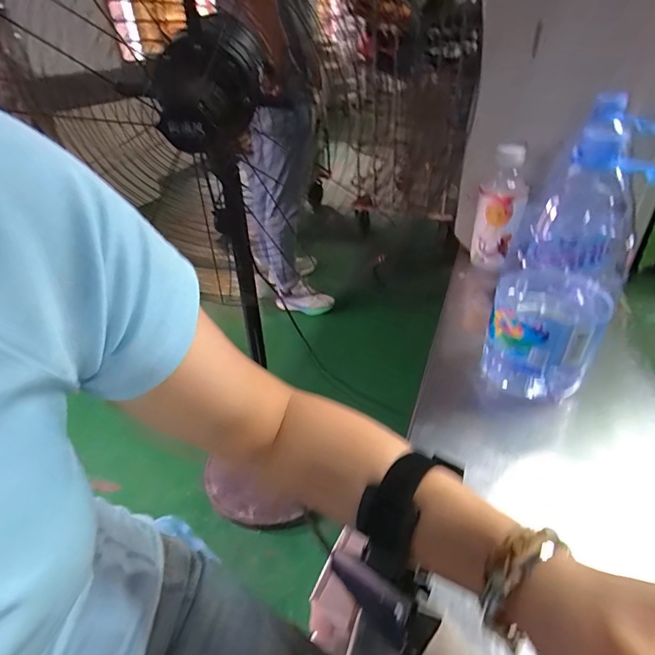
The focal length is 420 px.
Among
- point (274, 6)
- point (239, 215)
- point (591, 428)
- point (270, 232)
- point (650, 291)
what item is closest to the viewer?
point (591, 428)

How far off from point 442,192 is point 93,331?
7.585ft

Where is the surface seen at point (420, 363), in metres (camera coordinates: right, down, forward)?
(0.401, 0.154, 1.797)

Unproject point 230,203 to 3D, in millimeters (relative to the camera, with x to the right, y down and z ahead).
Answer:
(-182, -233, 784)

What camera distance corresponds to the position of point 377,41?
6.434 ft

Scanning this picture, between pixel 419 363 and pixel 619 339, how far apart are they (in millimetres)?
1292

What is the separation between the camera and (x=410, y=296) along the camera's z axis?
5.960 feet

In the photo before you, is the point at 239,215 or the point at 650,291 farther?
the point at 239,215

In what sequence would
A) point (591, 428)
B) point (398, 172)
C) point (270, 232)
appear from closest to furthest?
1. point (591, 428)
2. point (270, 232)
3. point (398, 172)

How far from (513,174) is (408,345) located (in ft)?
3.984

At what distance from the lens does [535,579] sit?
0.596 ft

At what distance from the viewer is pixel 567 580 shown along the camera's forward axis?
0.173 m

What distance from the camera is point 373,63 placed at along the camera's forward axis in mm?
2067

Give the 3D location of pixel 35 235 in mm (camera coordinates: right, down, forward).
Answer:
(-106, -33, 152)

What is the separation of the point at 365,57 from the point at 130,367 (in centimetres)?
244.3

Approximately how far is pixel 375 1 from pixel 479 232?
173.0cm

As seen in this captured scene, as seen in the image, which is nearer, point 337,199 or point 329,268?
point 329,268

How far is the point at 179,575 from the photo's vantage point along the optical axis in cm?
40.2

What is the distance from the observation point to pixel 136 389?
0.707 ft

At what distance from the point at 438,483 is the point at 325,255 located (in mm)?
1681

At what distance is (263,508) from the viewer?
1110 mm

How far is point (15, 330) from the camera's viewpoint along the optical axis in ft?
0.496

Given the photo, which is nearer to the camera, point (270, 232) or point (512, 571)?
point (512, 571)
